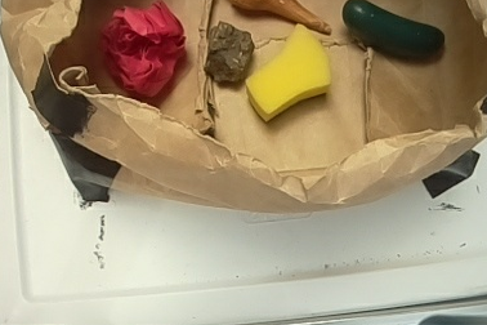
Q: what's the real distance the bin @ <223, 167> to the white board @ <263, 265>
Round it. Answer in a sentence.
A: Measured in 3D, the distance from the bin @ <223, 167> to the white board @ <263, 265> is 13 centimeters.
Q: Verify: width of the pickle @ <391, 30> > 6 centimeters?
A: no
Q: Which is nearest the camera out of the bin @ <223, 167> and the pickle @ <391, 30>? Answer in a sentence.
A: Of the bin @ <223, 167> and the pickle @ <391, 30>, the lower depth value goes to the bin.
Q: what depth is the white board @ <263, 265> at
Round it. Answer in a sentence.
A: In camera coordinates, the white board @ <263, 265> has a depth of 28 centimeters.
